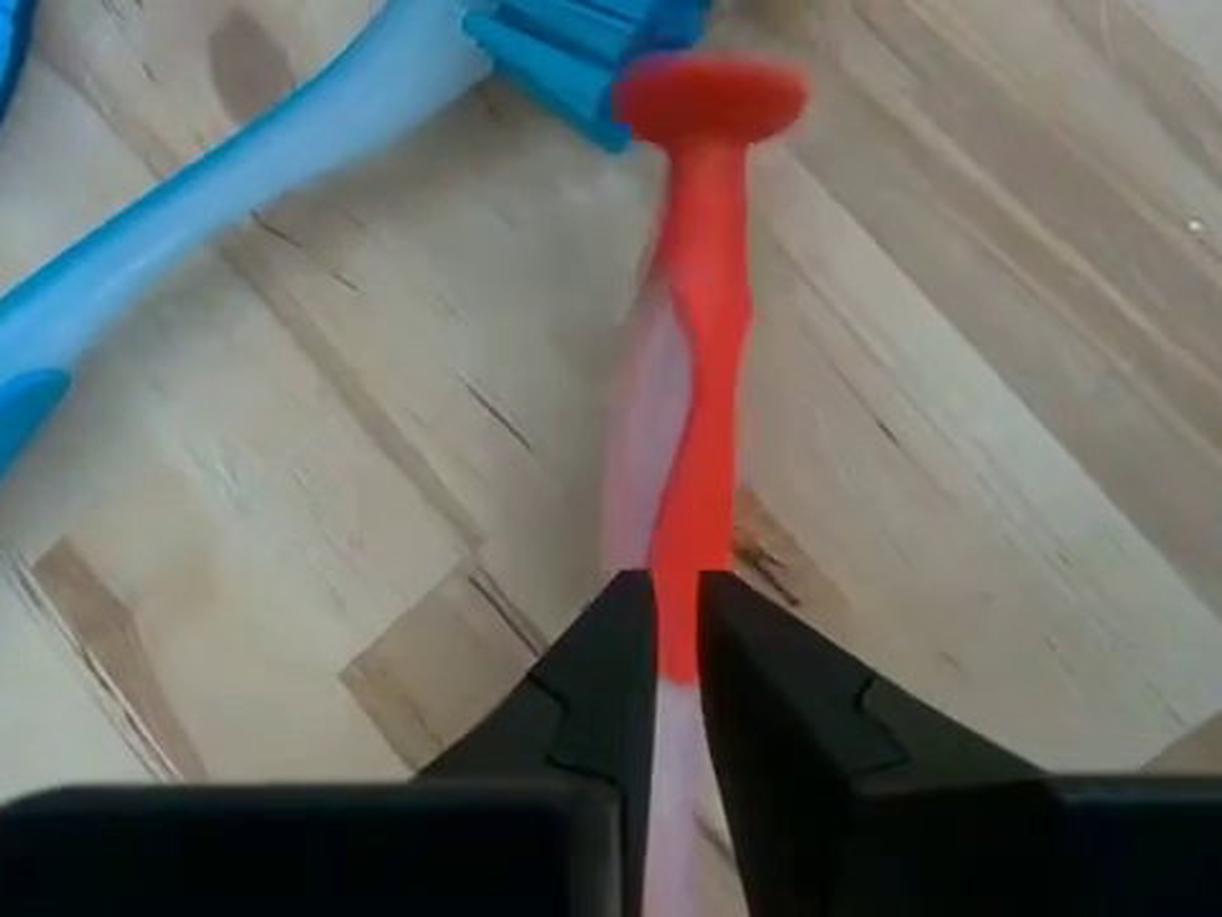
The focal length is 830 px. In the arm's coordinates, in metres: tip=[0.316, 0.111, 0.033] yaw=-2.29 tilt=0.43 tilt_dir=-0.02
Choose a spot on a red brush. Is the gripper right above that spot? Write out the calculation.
Red brush: at (686, 383)
Going straight down, the gripper lands at: (723, 564)
Error right in the image ≈ -0.007 m
Error up in the image ≈ 0.030 m
Image right, in the arm's axes = (cos(yaw), sin(yaw)) = (cos(-2.29), sin(-2.29)) = (-0.659, -0.752)
Image up, in the arm's axes = (-sin(yaw), cos(yaw)) = (0.752, -0.659)
Move = error right × image right + error up × image up = -0.007 × (-0.659, -0.752) + 0.030 × (0.752, -0.659) = (0.027, -0.015) m
Target = tip + move = (0.316, 0.111) + (0.027, -0.015) = (0.343, 0.096) m
Length of the move = √(0.027² + (-0.015)²) = 0.031 m
Lined up (within 0.02 m)? 0.031 ≥ 0.02, so no
